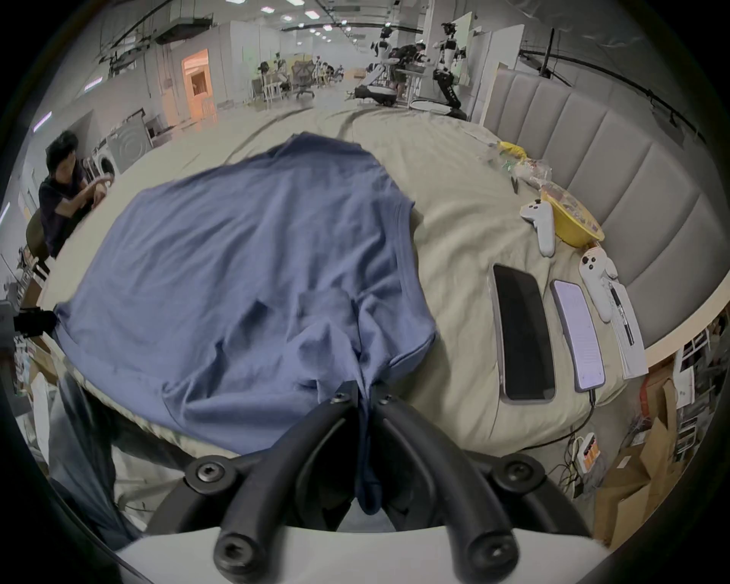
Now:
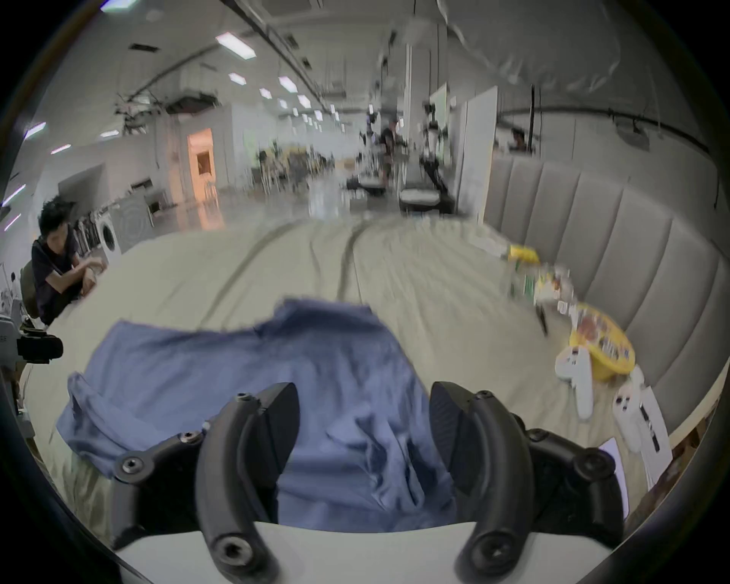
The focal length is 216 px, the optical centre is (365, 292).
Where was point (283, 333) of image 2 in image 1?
[289, 154]
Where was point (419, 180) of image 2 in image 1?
[432, 94]
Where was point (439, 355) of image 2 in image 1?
[412, 173]
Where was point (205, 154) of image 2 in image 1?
[201, 74]
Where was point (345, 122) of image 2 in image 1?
[357, 35]
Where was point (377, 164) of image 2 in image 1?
[389, 75]
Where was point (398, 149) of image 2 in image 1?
[413, 64]
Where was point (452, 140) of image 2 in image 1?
[471, 63]
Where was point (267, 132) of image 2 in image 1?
[269, 45]
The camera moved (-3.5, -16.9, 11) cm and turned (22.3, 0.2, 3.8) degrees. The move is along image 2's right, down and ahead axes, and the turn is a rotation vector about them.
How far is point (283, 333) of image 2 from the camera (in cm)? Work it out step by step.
Same point in image 1: (289, 154)
Lens distortion: too large to triangulate
Estimated depth ≈ 30.9 cm
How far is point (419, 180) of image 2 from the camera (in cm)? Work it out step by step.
Same point in image 1: (432, 94)
Lens distortion: too large to triangulate
Estimated depth ≈ 424.0 cm
